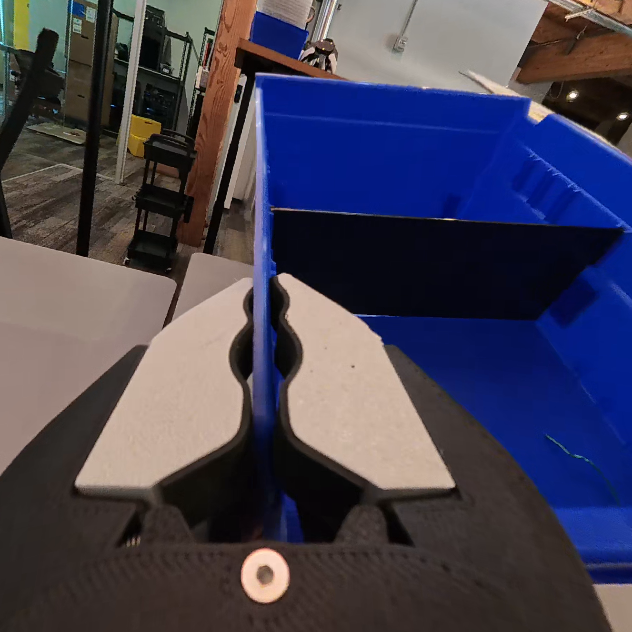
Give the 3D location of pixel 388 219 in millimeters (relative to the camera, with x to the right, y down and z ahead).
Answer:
(34, -50, 201)

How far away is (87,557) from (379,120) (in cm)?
31.8

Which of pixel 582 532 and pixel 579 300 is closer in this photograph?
pixel 582 532

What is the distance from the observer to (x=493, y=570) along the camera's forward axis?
0.057 m

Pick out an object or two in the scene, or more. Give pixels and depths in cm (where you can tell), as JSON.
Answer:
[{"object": "blue bin", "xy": [454, 149], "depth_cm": 32.2}, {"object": "black divider", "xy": [429, 263], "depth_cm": 22.8}, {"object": "thin green wire", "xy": [578, 456]}]

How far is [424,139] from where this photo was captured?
1.028 ft

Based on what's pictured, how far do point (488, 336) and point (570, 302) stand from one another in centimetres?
5.0

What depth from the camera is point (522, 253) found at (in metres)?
0.232

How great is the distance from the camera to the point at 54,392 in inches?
13.19

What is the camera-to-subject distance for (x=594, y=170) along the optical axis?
0.254 m

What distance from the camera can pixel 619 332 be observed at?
0.230 m

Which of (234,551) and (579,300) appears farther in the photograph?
(579,300)

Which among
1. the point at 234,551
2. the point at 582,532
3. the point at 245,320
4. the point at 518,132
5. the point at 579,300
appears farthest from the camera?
the point at 518,132

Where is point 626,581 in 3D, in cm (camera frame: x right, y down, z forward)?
(9.9, 8.6, 14.2)

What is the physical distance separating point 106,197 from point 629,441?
3.635 metres

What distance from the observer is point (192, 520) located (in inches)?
2.71

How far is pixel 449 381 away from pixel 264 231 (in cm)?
14.4

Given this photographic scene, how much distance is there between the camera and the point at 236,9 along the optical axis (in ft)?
7.089
